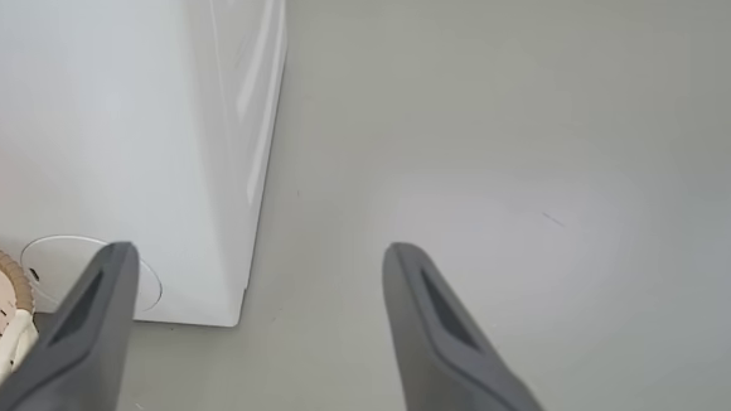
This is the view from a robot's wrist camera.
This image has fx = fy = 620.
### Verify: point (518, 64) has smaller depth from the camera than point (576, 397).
No

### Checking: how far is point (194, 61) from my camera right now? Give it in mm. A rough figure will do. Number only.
321

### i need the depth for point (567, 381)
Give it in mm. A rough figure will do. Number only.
537

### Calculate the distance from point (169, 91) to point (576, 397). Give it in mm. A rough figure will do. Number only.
399

